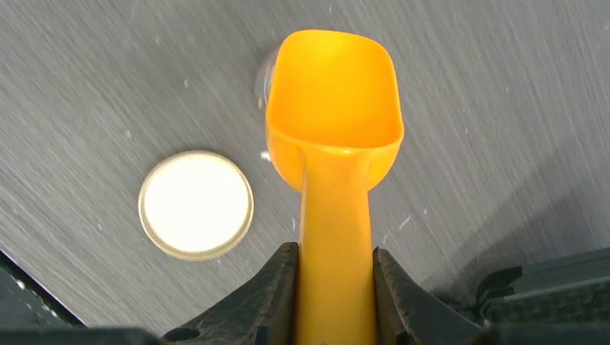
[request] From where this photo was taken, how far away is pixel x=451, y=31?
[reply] Around 39.8 centimetres.
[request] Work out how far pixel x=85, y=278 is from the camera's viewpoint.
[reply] 33.2 centimetres or so.
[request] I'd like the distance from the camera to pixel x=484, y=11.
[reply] Its depth is about 40.5 centimetres.
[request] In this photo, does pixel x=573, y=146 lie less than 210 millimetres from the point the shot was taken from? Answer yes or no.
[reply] no
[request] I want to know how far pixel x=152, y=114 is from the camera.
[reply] Roughly 33.0 centimetres from the viewpoint.
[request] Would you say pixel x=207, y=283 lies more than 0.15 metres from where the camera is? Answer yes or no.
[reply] yes
